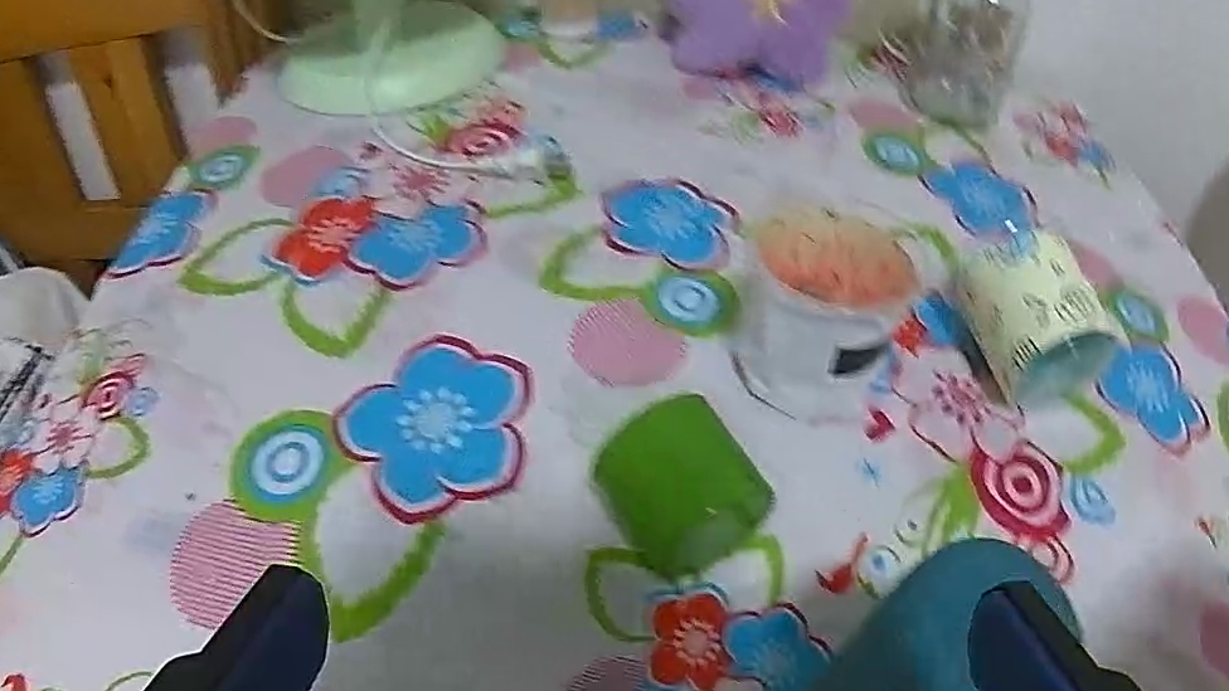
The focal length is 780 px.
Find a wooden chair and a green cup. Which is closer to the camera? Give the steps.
Wooden chair: pixel (44, 79), depth ~ 59.0 cm
Green cup: pixel (681, 482), depth ~ 25.7 cm
Compare the depths: 25.7 < 59.0
Answer: green cup
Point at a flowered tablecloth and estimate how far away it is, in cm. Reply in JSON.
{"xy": [457, 670], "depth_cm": 24.9}
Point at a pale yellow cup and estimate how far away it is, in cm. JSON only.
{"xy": [1036, 311], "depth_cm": 31.7}
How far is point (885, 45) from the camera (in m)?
0.629
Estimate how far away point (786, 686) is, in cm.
25.3
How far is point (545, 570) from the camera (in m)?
0.279
